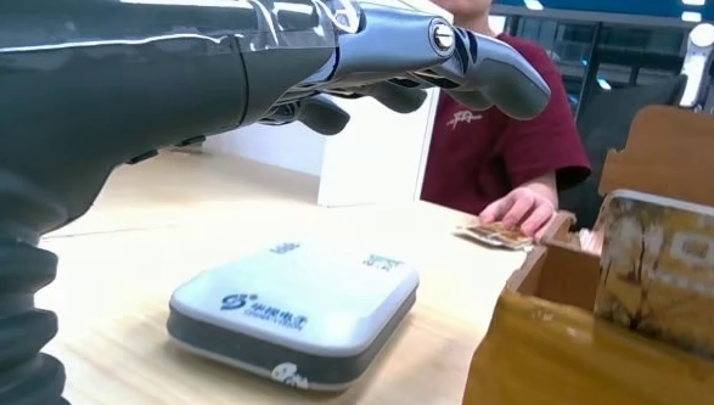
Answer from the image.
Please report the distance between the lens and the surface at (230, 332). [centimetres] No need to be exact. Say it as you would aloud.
twenty centimetres
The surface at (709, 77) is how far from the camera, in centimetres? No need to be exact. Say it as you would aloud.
one hundred eighty-one centimetres
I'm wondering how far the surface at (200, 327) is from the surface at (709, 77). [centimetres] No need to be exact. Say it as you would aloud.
two hundred sixteen centimetres
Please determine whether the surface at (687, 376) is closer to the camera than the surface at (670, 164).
yes
